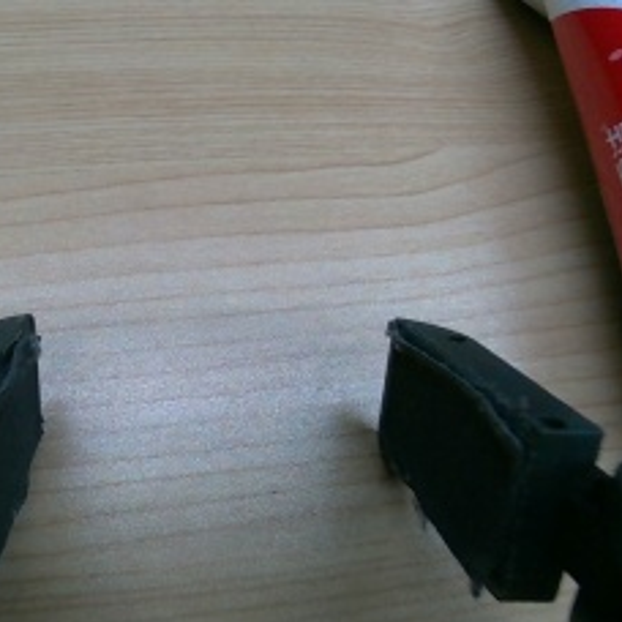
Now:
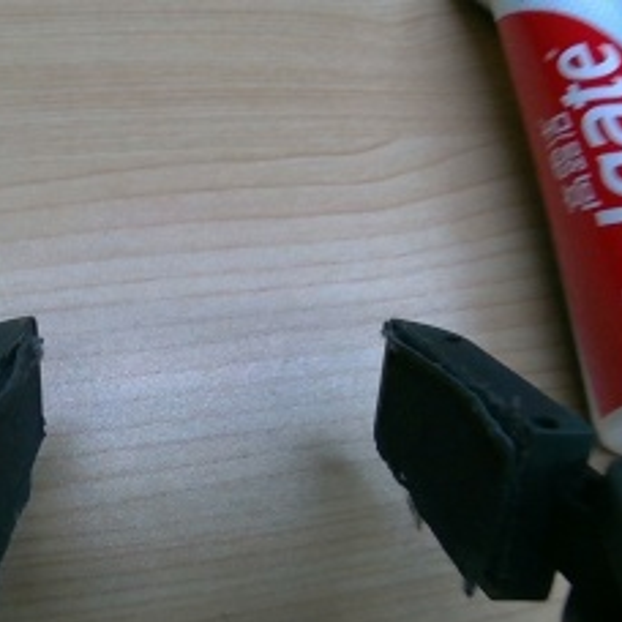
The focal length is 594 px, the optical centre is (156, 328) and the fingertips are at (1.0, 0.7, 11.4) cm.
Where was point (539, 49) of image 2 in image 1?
[603, 49]
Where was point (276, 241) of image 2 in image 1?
[310, 257]
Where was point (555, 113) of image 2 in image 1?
out of view
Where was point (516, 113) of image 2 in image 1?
[575, 120]
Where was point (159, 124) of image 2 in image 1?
[185, 132]
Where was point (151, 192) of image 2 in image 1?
[176, 203]
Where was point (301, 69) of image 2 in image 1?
[336, 75]
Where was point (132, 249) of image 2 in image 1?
[154, 264]
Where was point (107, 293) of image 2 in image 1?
[128, 310]
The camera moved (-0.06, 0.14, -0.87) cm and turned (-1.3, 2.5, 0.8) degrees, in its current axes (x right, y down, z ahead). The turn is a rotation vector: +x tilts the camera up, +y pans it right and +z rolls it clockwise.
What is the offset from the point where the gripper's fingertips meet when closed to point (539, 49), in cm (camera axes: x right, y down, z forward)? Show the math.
Match in image 1: (603, 49)
Lens distortion: small
With the camera's turn undone = (603, 49) rotated by (1.3, -2.5, -0.8) degrees = (564, 35)
Shift in x = 564 − 539 = 25 px
Pixels from centre = 564 − 156 = 408 px
Depth = (focal length × move right − pixels from centre × move ahead) ÷ shift = (594 × (-0.06) − 408 × (-0.87)) ÷ 25 = (-35.64 − (-354.96)) ÷ 25 = 319.32 ÷ 25 = 12.8 cm
Right of the camera ≈ 8.4 cm
Down from the camera ≈ -6.1 cm
Offset = (right, down, depth) − fingertips = (8.4, -6.1, 12.8) − (1.0, 0.7, 11.4) = (7.4, -6.8, 1.4) cm
If I closed now, would that point be between the fingertips? no
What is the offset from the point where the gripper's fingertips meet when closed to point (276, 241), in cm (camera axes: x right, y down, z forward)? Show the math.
Match in image 1: (310, 257)
Lens distortion: small
With the camera's turn undone = (310, 257) rotated by (1.3, -2.5, -0.8) degrees = (282, 242)
Shift in x = 282 − 276 = 6 px, too small to triangulate
Estimated depth ≈ 13.6 cm
Right of the camera = (x − centre x) × depth ÷ focal length = (276 − 156) × 13.6 ÷ 594 = 2.7 cm
Down from the camera = (y − centre y) × depth ÷ focal length = (241 − 328) × 13.6 ÷ 594 = -2.0 cm
Offset = (right, down, depth) − fingertips = (2.7, -2.0, 13.6) − (1.0, 0.7, 11.4) = (1.7, -2.7, 2.2) cm
If I closed now, would that point be between the fingertips? no
